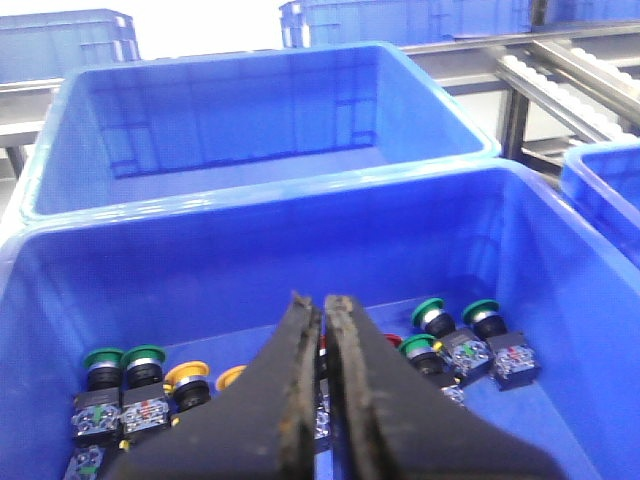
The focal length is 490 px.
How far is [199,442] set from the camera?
2.57 inches

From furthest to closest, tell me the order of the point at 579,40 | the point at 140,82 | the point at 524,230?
the point at 579,40 > the point at 140,82 > the point at 524,230

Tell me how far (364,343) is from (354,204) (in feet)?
1.078

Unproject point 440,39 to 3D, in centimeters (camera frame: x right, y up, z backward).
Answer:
(35.9, 53.4, -148.0)

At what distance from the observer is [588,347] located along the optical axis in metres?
0.375

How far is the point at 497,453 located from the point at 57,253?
15.43 inches

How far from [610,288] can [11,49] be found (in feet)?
4.526

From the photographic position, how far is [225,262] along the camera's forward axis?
430mm

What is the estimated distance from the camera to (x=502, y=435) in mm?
68

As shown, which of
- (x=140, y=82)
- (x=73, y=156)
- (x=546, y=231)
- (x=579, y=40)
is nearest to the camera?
(x=546, y=231)

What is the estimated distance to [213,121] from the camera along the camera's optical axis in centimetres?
69.4

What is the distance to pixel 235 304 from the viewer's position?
46.5 cm

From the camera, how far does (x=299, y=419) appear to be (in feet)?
0.251

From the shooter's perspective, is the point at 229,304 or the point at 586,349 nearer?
the point at 586,349

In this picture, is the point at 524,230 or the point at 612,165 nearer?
the point at 524,230

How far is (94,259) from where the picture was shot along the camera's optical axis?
395 millimetres

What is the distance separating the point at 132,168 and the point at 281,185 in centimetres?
37.3

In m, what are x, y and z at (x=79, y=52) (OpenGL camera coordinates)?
(-0.611, 0.418, -1.252)

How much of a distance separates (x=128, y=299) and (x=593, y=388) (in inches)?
15.07

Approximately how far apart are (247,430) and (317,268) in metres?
0.395

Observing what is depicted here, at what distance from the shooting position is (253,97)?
0.686 metres

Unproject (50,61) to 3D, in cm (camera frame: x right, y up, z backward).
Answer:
(-68.1, 39.3, -124.6)
